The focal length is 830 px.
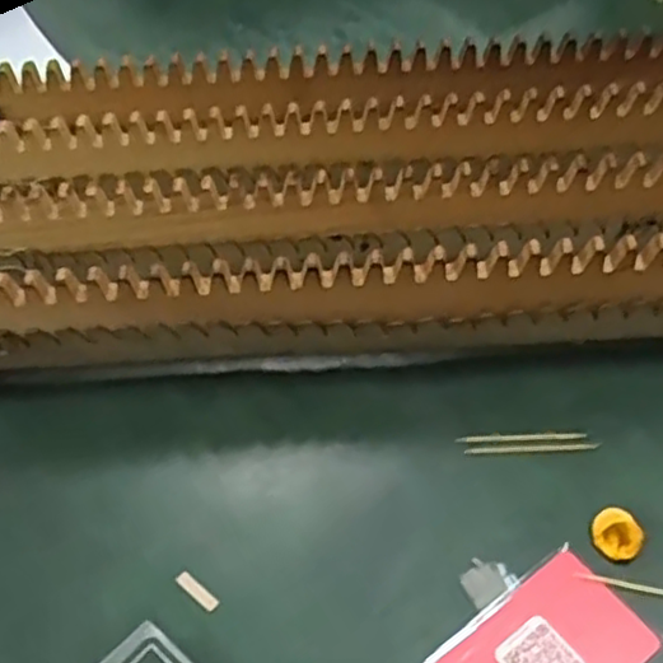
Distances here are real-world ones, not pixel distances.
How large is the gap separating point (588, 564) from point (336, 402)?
0.142m

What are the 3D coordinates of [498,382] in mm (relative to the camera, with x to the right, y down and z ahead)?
(84, 26, 408)

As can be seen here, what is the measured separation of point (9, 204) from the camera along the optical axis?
419 millimetres

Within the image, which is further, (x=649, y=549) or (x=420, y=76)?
(x=420, y=76)

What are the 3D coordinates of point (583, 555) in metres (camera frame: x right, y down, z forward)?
(0.110, 0.097, 0.351)

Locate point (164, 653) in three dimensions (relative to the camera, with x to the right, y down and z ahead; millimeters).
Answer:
(-65, 127, 327)

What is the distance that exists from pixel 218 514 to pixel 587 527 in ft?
0.545

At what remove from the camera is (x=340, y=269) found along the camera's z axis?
0.369 m

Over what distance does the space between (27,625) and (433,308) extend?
8.82 inches

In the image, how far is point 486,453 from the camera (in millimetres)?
387

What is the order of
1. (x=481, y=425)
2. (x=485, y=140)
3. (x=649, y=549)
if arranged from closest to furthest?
1. (x=649, y=549)
2. (x=481, y=425)
3. (x=485, y=140)

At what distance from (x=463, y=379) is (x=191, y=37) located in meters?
0.380

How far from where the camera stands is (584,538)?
0.355 metres

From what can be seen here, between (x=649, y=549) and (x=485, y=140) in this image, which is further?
(x=485, y=140)

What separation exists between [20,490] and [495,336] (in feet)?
0.782

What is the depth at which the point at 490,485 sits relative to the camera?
0.377 m

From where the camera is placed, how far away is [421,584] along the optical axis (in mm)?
349

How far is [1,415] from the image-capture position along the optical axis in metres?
0.427

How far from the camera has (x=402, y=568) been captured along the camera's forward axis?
13.91 inches

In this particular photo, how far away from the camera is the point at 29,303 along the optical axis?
383 millimetres

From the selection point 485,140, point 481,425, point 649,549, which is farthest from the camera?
point 485,140

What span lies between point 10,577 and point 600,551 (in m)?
0.260

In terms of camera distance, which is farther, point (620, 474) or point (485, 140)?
point (485, 140)
